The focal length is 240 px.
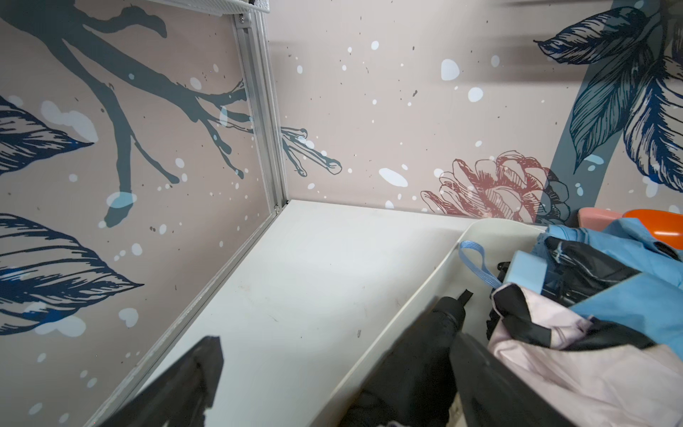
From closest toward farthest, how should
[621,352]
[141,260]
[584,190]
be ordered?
1. [621,352]
2. [141,260]
3. [584,190]

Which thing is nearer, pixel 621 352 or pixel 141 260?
pixel 621 352

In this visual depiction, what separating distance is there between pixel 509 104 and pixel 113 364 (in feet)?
2.20

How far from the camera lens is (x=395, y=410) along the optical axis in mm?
161

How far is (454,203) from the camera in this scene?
1.664 feet

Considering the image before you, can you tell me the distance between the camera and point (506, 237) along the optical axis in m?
0.32

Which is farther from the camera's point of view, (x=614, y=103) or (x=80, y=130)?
(x=614, y=103)

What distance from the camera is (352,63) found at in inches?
17.50

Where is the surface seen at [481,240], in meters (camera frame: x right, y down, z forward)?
(0.197, 0.040, 0.326)

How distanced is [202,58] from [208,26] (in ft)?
0.16

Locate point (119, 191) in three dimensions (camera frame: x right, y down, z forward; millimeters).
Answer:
(-249, -18, 273)

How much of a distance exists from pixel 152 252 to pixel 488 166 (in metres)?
0.57

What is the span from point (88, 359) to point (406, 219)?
47.1 centimetres

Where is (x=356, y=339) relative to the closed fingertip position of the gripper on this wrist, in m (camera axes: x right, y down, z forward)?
(0.022, 0.088, 0.176)

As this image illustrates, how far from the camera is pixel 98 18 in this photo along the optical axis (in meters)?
0.24

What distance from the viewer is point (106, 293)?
10.55 inches

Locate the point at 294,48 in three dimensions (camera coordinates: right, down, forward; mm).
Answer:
(-82, -284, 454)

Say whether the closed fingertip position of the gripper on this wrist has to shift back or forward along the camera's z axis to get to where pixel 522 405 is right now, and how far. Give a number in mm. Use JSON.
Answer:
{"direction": "back", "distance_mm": 34}

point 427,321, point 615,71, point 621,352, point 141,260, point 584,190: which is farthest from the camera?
point 584,190

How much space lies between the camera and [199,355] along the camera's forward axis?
0.267ft

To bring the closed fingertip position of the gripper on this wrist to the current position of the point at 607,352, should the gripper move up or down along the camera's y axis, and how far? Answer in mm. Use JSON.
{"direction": "down", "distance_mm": 26}

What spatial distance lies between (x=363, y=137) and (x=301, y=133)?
135mm

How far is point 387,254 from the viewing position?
38.6 cm

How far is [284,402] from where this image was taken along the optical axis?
22.4 centimetres

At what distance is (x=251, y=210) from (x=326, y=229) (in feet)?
0.60

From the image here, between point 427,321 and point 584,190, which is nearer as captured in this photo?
point 427,321

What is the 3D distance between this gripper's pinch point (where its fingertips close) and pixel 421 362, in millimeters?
130
